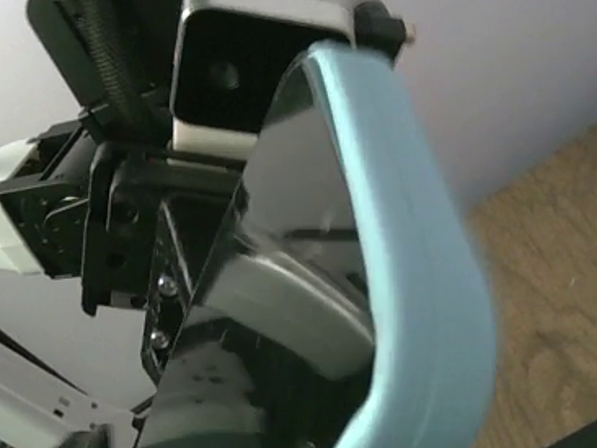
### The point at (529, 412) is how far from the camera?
Approximately 18.3 inches.

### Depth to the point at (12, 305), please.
Approximately 31.3 inches.

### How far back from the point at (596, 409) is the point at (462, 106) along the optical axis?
Approximately 10.9 inches.

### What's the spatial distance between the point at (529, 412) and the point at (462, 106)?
Approximately 14.1 inches.

